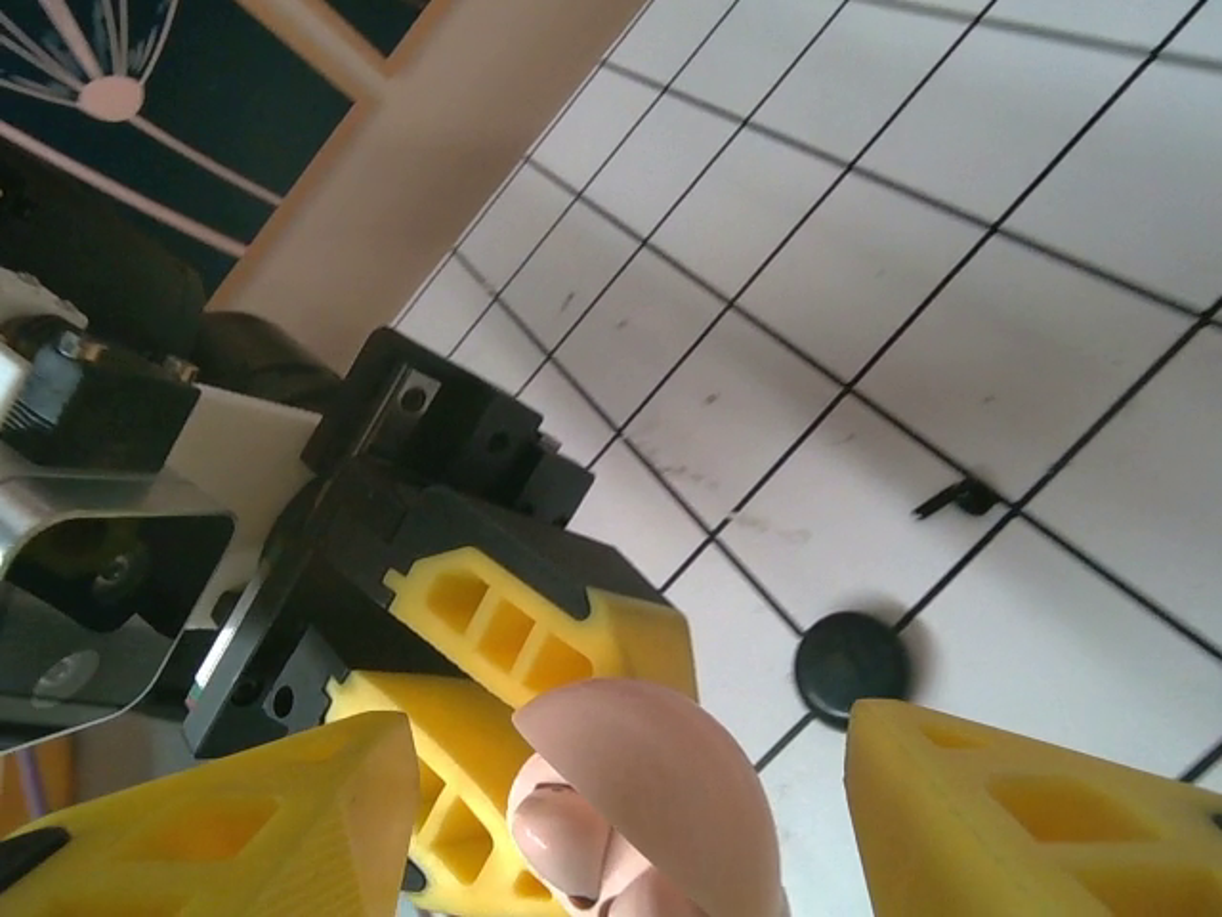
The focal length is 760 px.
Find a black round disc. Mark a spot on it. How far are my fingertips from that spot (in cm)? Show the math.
Where the fingertips would meet: at (627, 744), depth ≈ 9.3 cm
Black round disc: at (852, 661), depth ≈ 30.4 cm
Forward = object depth − fingertip depth = 30.4 − 9.3 = 21.1 cm
Right of the fingertips ≈ 9.6 cm
Down from the fingertips ≈ 4.5 cm
Distance = √(forward² + right² + down²) = √(21.1² + 9.6² + 4.5²) = 23.6 cm
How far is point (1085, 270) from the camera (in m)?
0.323
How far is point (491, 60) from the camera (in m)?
0.661
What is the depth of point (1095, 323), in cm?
31.3
